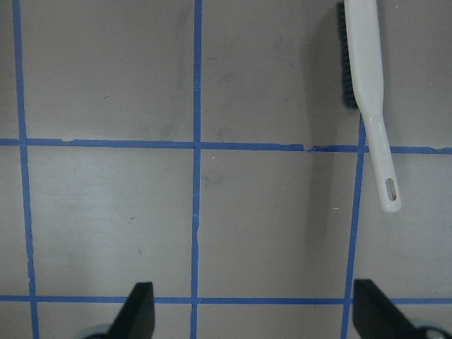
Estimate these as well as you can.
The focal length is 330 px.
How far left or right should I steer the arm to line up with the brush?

right: 0.148 metres

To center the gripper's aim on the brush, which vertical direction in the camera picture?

up

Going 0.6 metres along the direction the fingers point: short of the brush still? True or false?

false

